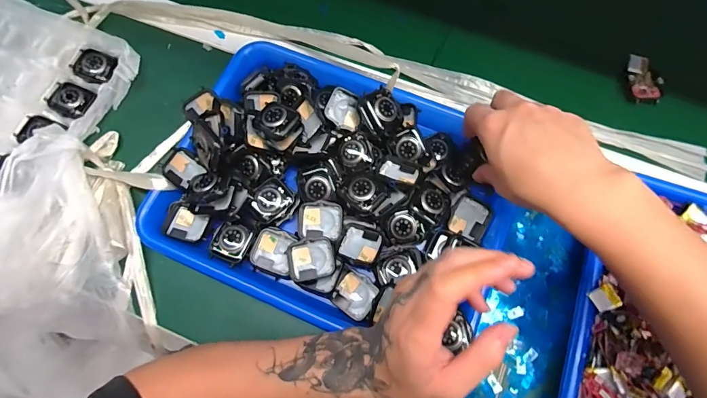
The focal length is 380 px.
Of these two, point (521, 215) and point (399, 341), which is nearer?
point (399, 341)

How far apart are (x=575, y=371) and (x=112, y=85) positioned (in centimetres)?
54.1

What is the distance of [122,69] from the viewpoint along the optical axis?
42.5 centimetres

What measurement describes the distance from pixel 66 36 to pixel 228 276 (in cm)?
35.3

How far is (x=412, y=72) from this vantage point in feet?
1.43

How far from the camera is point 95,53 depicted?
0.43 metres

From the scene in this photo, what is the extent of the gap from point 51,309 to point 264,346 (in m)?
0.22

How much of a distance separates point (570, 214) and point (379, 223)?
0.552 ft

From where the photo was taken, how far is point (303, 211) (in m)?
0.37

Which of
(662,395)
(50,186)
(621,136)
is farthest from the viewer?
(621,136)

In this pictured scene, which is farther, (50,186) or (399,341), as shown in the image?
(50,186)

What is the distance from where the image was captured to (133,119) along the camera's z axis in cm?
43.0

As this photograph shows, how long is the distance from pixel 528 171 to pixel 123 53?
0.44m

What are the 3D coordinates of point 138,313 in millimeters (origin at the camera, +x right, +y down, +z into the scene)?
(-204, 108, 358)

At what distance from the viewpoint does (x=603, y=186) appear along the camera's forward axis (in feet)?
0.81

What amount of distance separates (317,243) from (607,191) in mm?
232

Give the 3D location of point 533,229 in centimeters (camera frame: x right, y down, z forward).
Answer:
(18.2, 3.1, 38.2)

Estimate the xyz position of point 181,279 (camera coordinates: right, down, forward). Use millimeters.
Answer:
(-171, 80, 376)

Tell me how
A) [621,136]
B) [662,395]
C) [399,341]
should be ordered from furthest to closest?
1. [621,136]
2. [662,395]
3. [399,341]

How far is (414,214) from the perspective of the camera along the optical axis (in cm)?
35.9

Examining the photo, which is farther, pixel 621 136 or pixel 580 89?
pixel 580 89

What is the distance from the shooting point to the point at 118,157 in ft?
1.39

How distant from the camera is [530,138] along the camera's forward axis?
0.918 ft
